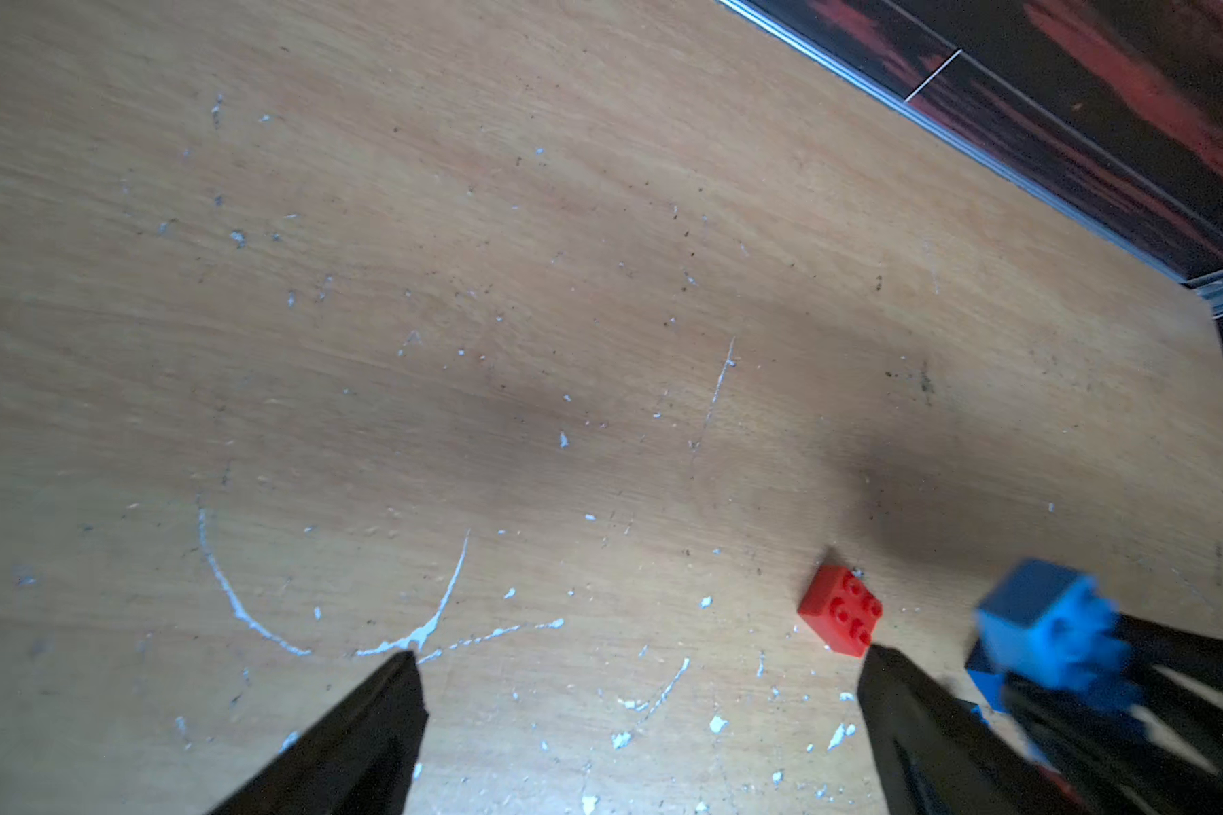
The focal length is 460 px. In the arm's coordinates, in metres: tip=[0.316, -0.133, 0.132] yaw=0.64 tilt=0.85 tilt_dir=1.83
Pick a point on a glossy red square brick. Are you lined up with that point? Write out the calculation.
Glossy red square brick: pixel (840, 609)
Where the gripper would land, going straight down: (526, 614)
Error right in the picture ≈ 0.161 m
Error up in the picture ≈ -0.001 m
Picture right, in the arm's axes = (cos(yaw), sin(yaw)) = (cos(0.64), sin(0.64)) = (0.802, 0.597)
Picture up, in the arm's axes = (-sin(yaw), cos(yaw)) = (-0.597, 0.802)
Move = error right × picture right + error up × picture up = 0.161 × (0.802, 0.597) + (-0.001) × (-0.597, 0.802) = (0.130, 0.095) m
Goal = tip + move = (0.316, -0.133) + (0.130, 0.095) = (0.446, -0.038) m
Distance to move = √(0.130² + 0.095²) = 0.161 m
Lined up (within 0.02 m)? 0.161 ≥ 0.02, so no
